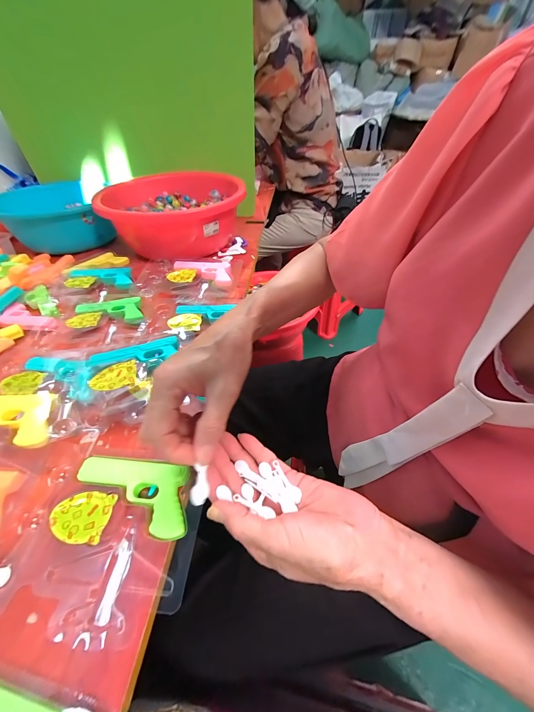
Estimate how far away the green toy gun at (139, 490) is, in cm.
24.8
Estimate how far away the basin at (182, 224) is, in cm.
60.7
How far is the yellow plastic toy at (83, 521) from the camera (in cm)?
23.4
